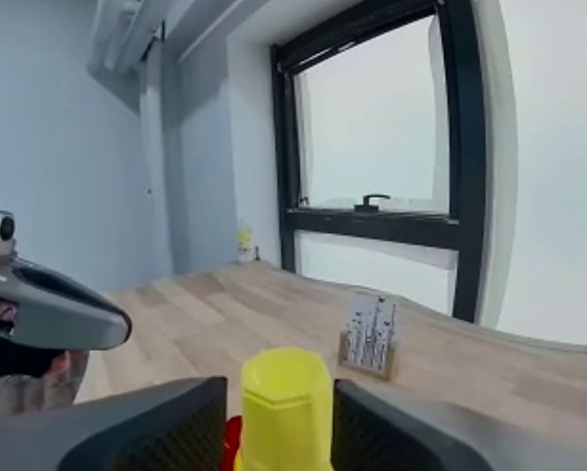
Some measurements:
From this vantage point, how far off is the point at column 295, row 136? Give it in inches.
Looks like 55 in.
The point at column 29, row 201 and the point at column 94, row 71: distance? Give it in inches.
That's roughly 39 in.
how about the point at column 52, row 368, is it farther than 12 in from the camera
no
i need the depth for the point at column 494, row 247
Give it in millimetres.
Depth: 824 mm.
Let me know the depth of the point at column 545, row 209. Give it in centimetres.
Its depth is about 70 cm.
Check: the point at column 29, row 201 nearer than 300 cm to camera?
yes
